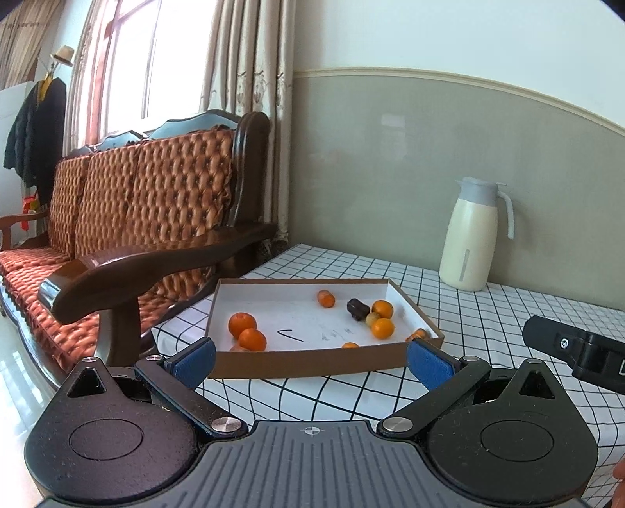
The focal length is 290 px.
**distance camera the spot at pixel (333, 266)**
29 inches

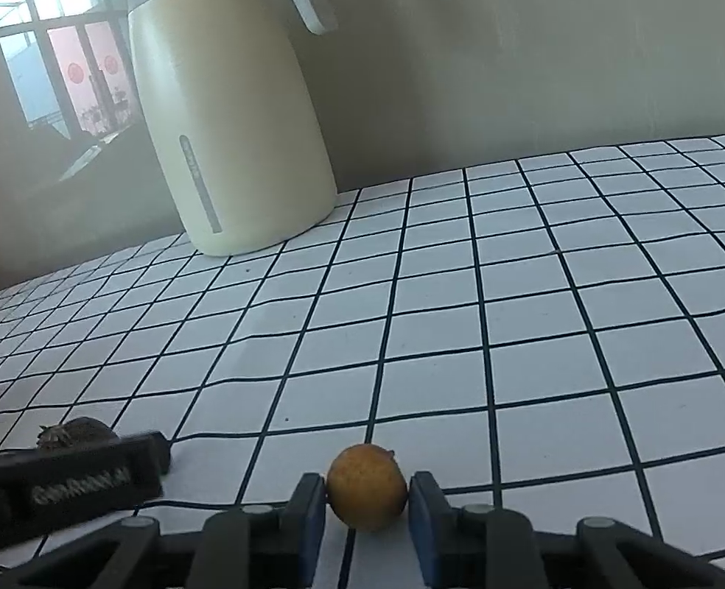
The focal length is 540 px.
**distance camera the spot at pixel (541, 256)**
12 inches

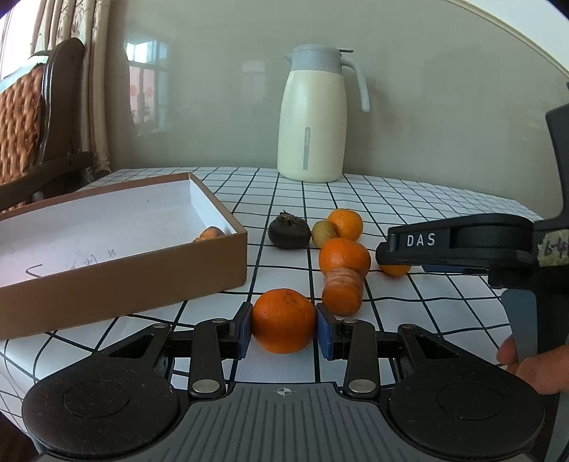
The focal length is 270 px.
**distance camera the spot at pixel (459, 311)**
7 inches

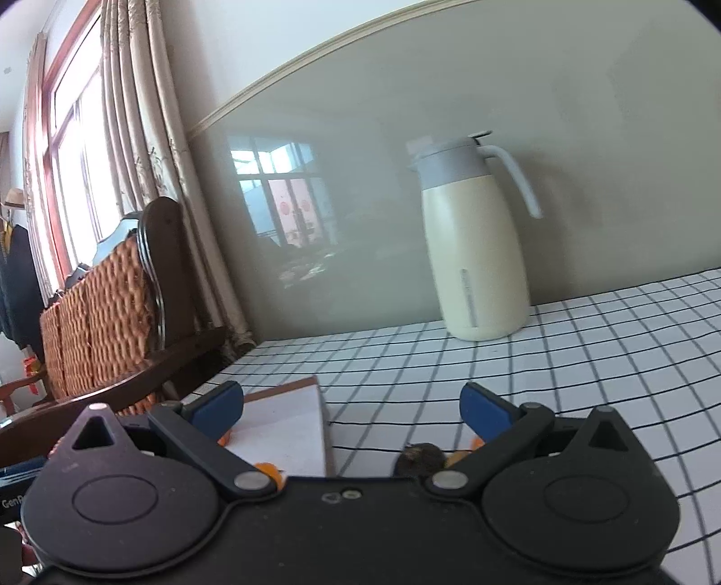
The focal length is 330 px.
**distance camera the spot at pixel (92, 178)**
44 inches

